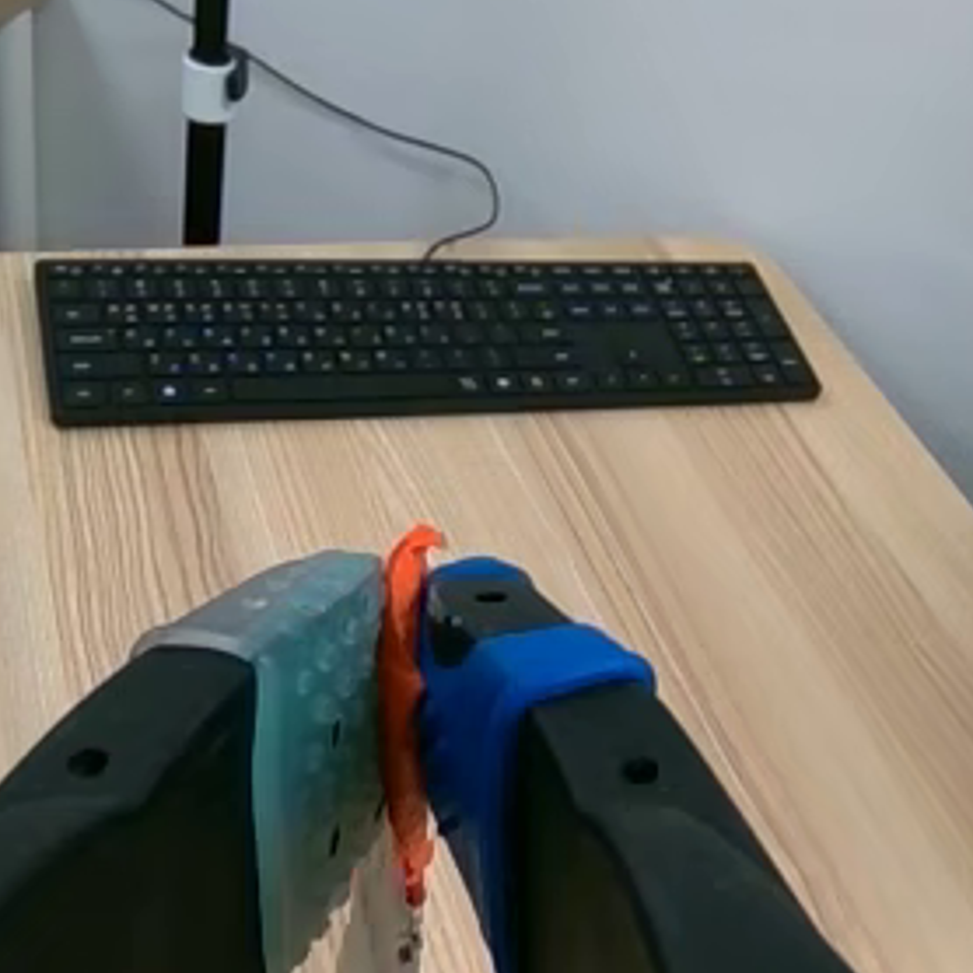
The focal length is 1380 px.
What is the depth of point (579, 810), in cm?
8.7
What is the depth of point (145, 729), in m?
0.09
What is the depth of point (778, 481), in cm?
71.5
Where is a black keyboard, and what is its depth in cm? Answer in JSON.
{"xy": [148, 341], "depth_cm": 67.2}
